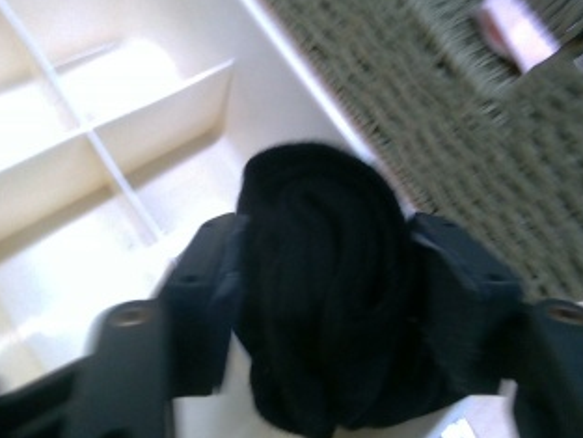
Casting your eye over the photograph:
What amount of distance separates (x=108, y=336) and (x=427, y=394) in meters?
0.068

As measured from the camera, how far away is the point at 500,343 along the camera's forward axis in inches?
2.88

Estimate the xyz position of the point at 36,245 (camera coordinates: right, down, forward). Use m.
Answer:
(-0.099, 0.010, 0.155)

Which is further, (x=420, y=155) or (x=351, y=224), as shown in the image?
(x=420, y=155)

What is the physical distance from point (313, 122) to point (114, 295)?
0.338ft

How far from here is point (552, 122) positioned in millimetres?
139

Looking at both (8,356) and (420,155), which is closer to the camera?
(8,356)

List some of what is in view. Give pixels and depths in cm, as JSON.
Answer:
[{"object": "rolled black sock", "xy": [315, 282], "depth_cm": 9.0}]

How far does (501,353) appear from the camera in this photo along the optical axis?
7.4cm

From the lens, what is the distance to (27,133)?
16.6 centimetres

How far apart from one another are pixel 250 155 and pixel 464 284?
12.4cm

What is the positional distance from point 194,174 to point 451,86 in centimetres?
11.4

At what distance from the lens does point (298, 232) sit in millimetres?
93

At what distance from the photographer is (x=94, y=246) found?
0.530 ft

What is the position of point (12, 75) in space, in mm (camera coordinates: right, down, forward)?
(-118, -61, 168)

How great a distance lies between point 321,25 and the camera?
19.9cm

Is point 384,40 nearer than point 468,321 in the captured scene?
No

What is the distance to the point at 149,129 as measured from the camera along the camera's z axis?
15.2 cm
